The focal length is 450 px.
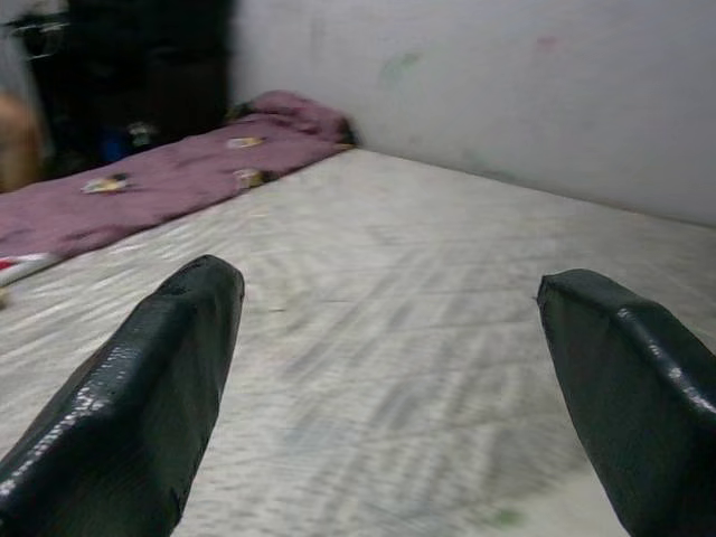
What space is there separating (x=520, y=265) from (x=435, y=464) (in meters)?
0.545

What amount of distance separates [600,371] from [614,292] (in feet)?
0.049

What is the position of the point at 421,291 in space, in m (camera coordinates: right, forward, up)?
(0.118, 0.850, -0.055)

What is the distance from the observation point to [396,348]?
2.322 feet

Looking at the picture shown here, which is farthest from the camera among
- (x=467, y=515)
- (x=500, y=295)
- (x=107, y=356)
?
(x=500, y=295)

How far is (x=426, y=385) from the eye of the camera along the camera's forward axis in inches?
25.37

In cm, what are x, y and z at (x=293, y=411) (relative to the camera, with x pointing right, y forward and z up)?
(-8.4, 59.1, -19.4)

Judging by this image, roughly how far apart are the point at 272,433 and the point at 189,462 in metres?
0.523

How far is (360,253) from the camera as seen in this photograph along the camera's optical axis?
95.8 centimetres

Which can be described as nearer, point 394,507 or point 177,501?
point 177,501

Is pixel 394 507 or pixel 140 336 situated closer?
pixel 140 336

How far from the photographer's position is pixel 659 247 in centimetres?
107.6

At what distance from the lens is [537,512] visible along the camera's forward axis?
1.253 feet

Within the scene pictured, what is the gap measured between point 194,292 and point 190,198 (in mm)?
1120

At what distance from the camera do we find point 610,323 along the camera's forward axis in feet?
0.245

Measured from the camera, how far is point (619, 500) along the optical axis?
7.5cm

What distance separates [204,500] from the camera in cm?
48.2

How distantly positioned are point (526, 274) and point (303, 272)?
0.453m

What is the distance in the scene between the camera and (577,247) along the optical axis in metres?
1.049

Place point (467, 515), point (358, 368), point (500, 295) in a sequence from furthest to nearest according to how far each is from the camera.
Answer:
point (500, 295)
point (358, 368)
point (467, 515)

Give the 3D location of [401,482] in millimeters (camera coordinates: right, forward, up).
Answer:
(48, 514, -251)

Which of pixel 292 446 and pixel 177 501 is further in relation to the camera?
pixel 292 446

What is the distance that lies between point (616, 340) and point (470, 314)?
74.3 cm
